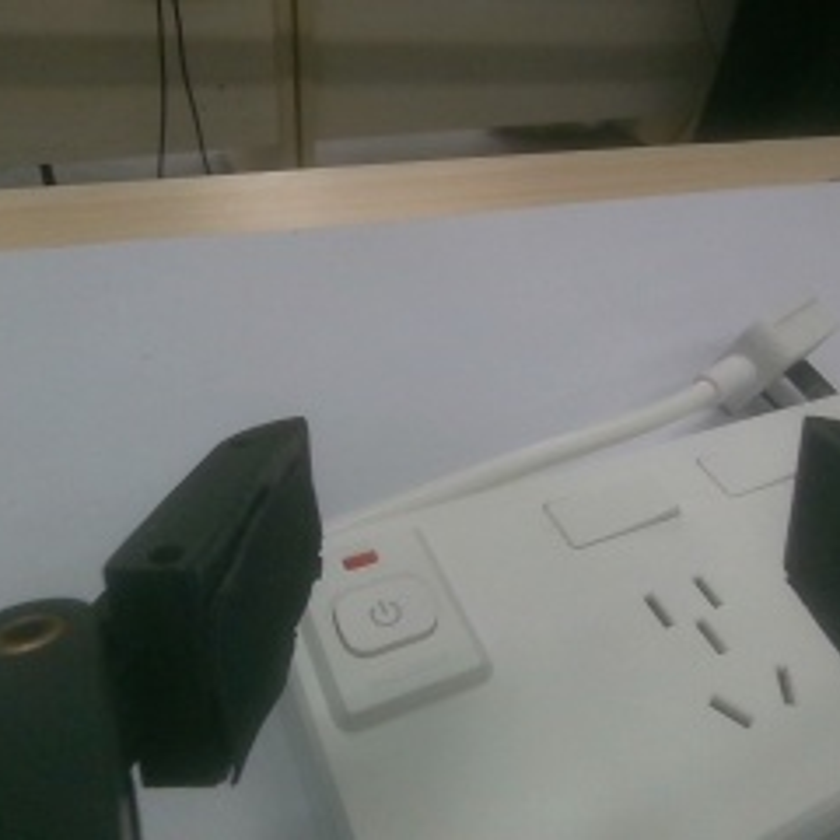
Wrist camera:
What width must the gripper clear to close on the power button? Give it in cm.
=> 1.8
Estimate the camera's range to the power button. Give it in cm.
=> 14.3
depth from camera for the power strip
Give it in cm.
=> 14.0
